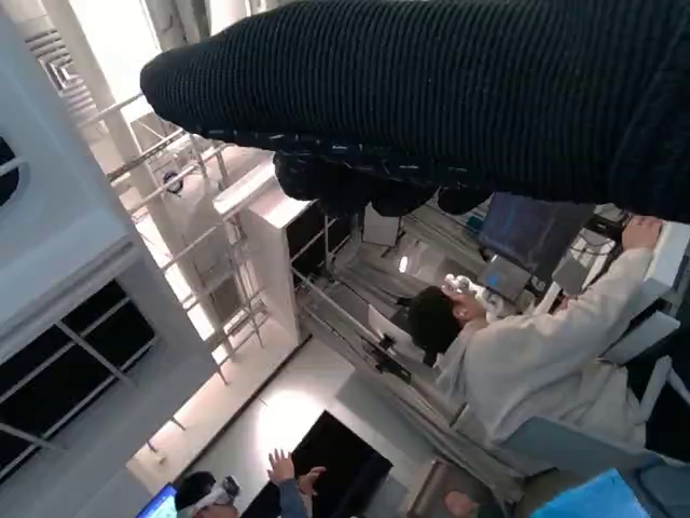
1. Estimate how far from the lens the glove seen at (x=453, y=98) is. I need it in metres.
~0.063 metres
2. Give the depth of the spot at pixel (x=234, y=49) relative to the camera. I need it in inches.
~3.0 inches
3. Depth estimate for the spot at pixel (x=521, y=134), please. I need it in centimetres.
~6.1 centimetres
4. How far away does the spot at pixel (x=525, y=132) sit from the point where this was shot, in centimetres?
~6.1 centimetres
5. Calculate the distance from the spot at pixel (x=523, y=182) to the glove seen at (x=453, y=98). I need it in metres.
~0.016 metres
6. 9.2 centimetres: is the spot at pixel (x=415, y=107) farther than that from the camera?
nope
